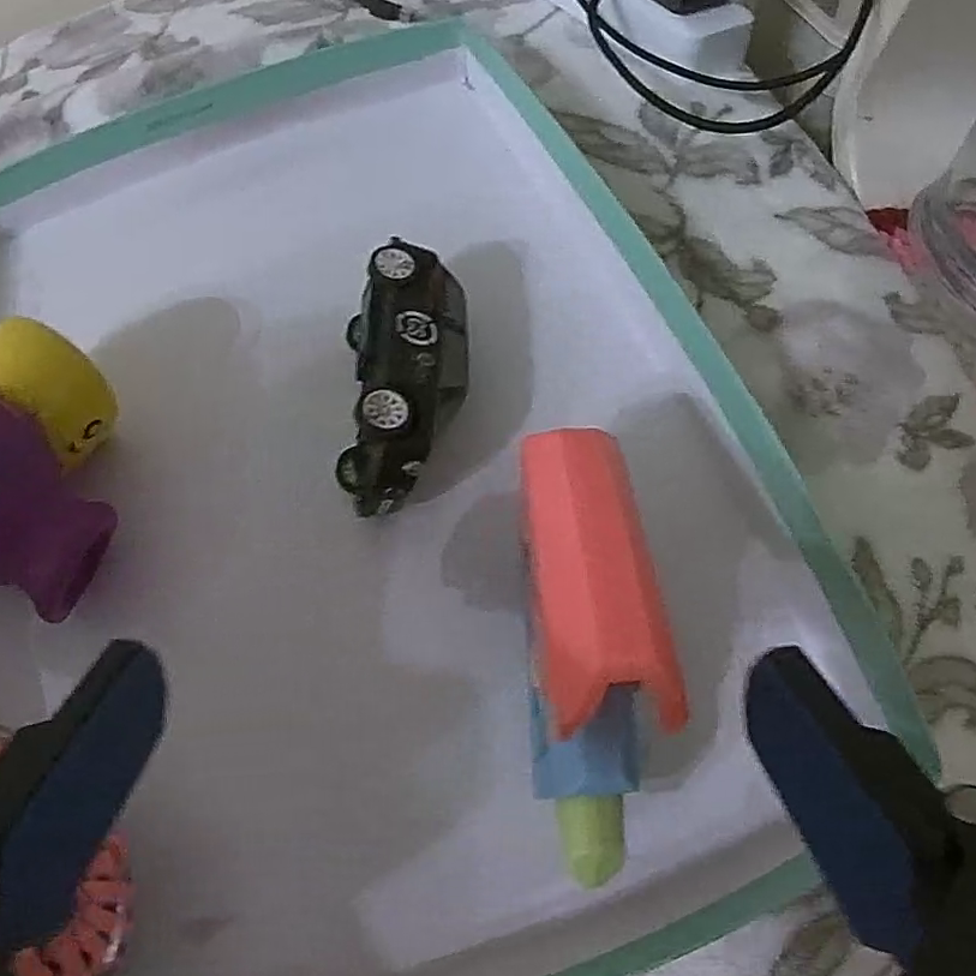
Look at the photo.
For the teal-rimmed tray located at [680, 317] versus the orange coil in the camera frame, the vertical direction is up.
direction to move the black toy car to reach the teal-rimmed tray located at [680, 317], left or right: right
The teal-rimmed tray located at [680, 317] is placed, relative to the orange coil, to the right in this shot.
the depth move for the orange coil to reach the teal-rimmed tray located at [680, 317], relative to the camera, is farther
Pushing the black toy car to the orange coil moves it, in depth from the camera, closer
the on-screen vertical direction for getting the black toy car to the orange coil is down
